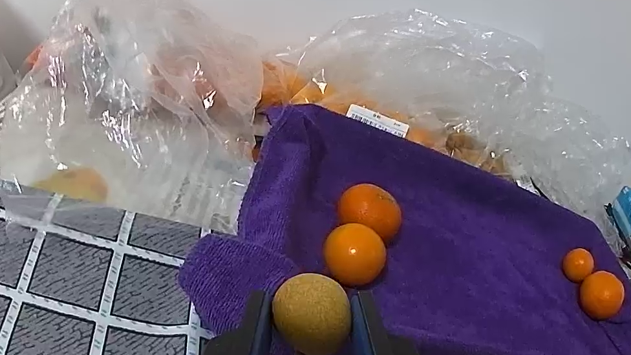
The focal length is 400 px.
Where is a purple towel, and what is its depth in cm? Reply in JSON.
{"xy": [478, 271], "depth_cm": 26.7}
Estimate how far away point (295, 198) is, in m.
0.21
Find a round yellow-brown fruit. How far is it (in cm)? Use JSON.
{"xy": [311, 314], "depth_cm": 10.6}
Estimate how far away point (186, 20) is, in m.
0.28
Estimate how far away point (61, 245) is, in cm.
16.6
